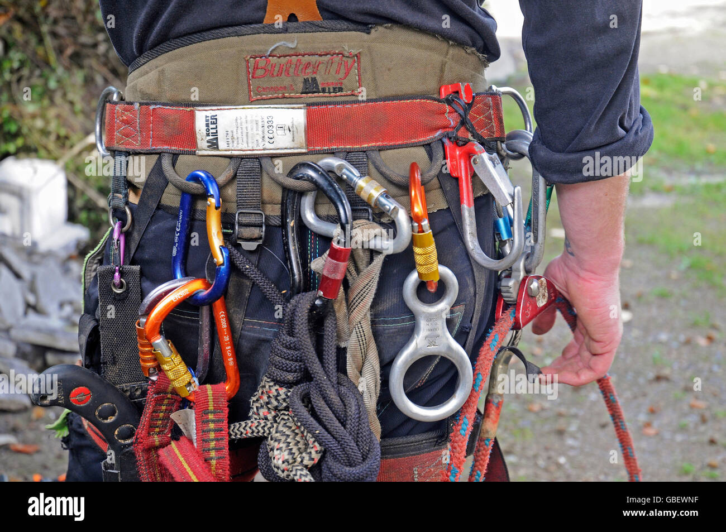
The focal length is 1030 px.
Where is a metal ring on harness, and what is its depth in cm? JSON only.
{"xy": [430, 345], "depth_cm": 84.5}
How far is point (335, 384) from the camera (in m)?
0.826
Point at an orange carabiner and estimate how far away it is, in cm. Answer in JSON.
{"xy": [421, 232], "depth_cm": 82.1}
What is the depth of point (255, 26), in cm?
82.8
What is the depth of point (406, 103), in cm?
84.5
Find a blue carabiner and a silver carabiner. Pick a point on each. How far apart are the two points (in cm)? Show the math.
Blue carabiner: pixel (210, 235), depth ≈ 82.6 cm
Silver carabiner: pixel (537, 225), depth ≈ 92.5 cm
Difference in the image plane ≈ 27.9 cm
Depth difference = 92.5 - 82.6 = 9.9 cm
Total distance = sqrt(difference in the image plane^2 + depth difference^2) = sqrt(27.9^2 + 9.9^2) = 29.6 cm
